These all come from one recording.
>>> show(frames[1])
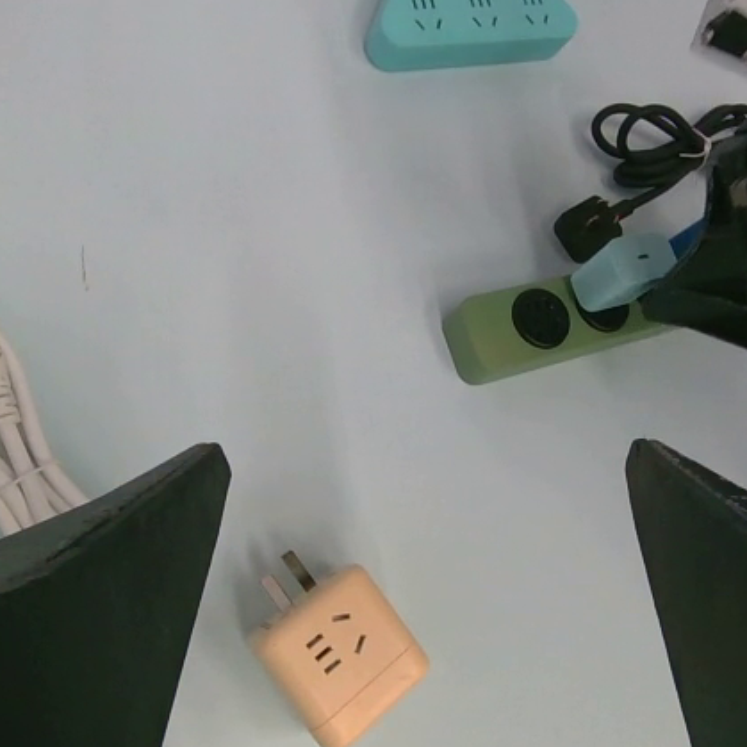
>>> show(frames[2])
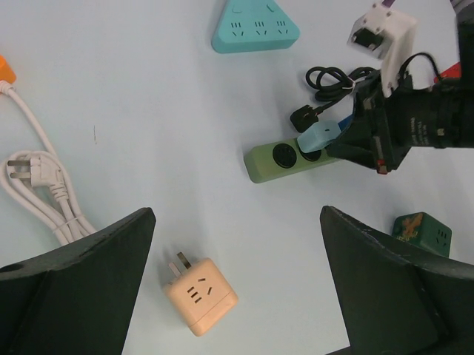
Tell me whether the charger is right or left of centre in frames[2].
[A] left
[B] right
B
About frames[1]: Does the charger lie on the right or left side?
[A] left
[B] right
B
